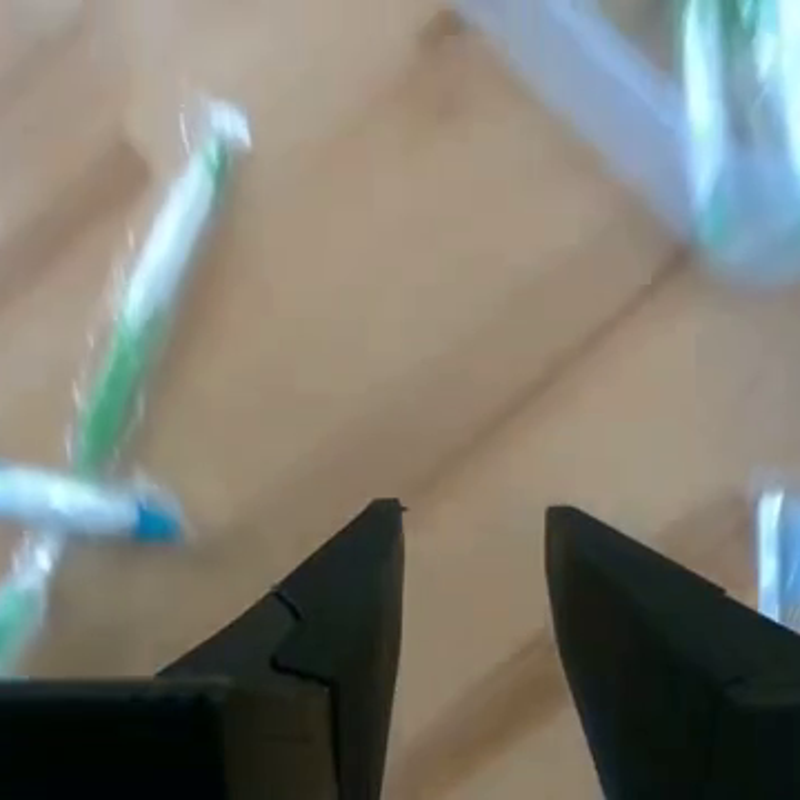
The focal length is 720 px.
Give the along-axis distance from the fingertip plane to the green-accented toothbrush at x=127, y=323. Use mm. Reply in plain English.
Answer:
134 mm or so.
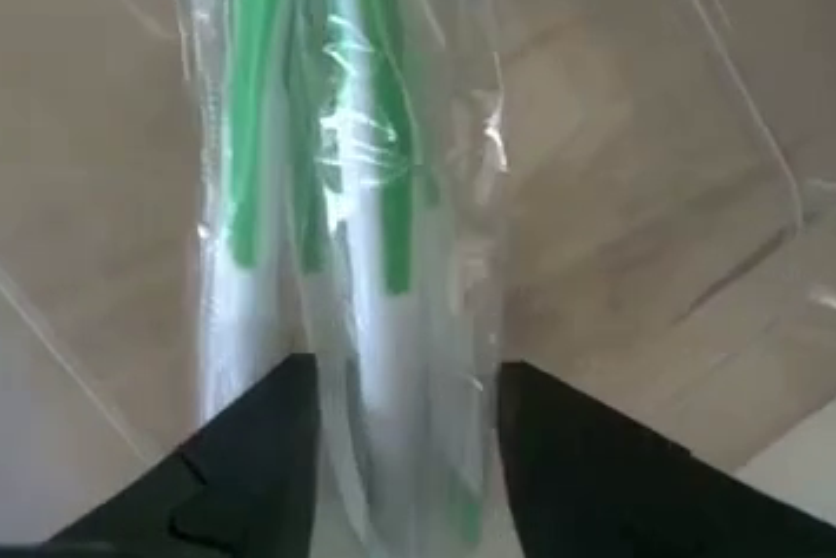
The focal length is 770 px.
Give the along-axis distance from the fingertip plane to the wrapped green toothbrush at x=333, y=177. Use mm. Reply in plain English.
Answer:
13 mm or so.
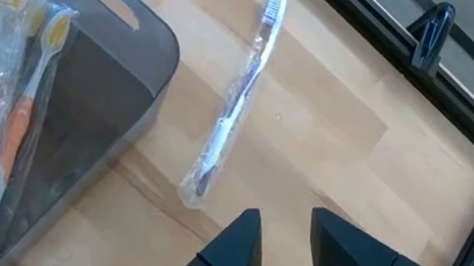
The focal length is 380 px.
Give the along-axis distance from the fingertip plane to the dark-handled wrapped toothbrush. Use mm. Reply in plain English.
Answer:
191 mm or so.
